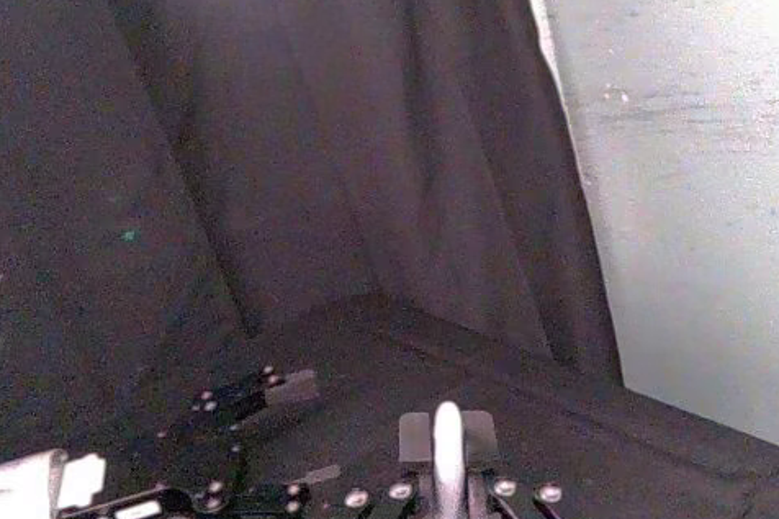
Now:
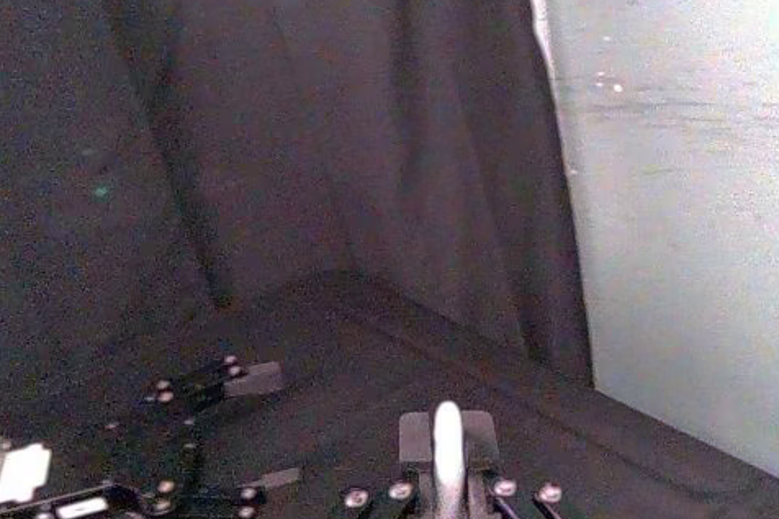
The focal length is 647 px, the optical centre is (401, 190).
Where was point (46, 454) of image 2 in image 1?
[101, 463]
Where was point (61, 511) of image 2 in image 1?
[118, 515]
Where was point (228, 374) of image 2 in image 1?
[267, 382]
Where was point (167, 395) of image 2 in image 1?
[212, 404]
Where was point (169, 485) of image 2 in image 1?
[218, 485]
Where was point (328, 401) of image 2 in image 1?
[362, 415]
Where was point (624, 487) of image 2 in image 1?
[656, 474]
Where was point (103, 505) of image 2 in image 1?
[157, 508]
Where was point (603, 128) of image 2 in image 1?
[614, 138]
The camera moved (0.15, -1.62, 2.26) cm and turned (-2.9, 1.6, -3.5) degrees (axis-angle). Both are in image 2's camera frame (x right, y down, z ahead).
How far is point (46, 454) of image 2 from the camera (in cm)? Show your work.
In image 1: (101, 463)
Lens distortion: small
Without the rotation = (101, 463) rotated by (2.9, -1.6, 3.5) degrees = (70, 410)
Disparity in y = 410 - 454 = -44 px
Pixels from centre = 410 - 190 = 220 px
Depth = (focal length * move down - pixels from centre * move ahead) / disparity = (647 * (-1.62) - 220 * 2.26) / (-44) = (-1048.14 - 497.2) / (-44) = -1545.34 / (-44) = 35.1 cm
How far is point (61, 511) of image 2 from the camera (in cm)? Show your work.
In image 1: (118, 515)
Lens distortion: small
Without the rotation = (118, 515) rotated by (2.9, -1.6, 3.5) degrees = (85, 461)
Disparity in y = 461 - 511 = -50 px
Pixels from centre = 461 - 190 = 271 px
Depth = (focal length * move down - pixels from centre * move ahead) / disparity = (647 * (-1.62) - 271 * 2.26) / (-50) = (-1048.14 - 612.46) / (-50) = -1660.6 / (-50) = 33.2 cm
